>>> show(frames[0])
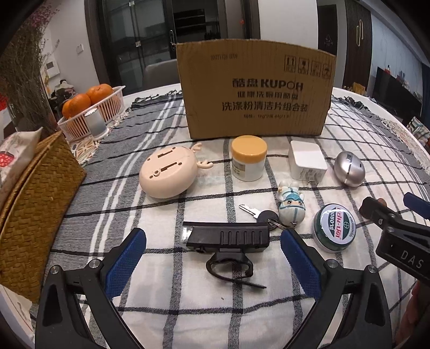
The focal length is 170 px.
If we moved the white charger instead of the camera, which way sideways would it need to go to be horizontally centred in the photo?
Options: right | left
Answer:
left
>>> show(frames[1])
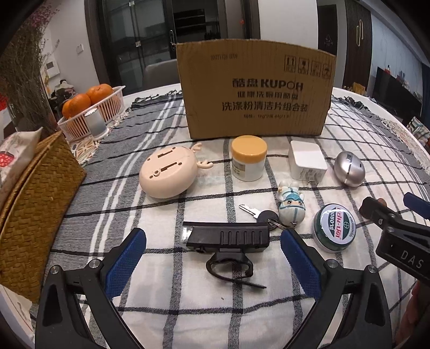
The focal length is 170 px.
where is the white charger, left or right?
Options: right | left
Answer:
right
